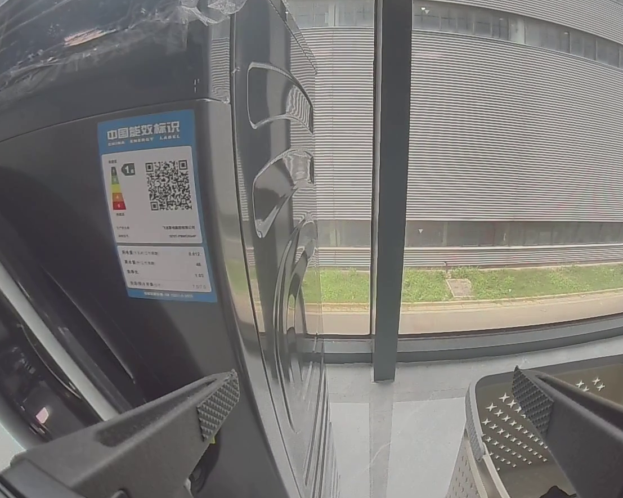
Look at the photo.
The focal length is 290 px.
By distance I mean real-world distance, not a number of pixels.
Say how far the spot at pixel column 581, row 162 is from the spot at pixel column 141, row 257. 107.9 cm.
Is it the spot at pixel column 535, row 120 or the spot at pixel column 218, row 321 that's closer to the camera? The spot at pixel column 218, row 321.
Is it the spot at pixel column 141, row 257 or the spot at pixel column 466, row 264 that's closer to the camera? The spot at pixel column 141, row 257.
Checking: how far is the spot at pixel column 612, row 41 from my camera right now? 46.6 cm.
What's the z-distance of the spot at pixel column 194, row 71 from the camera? 13.1 cm.
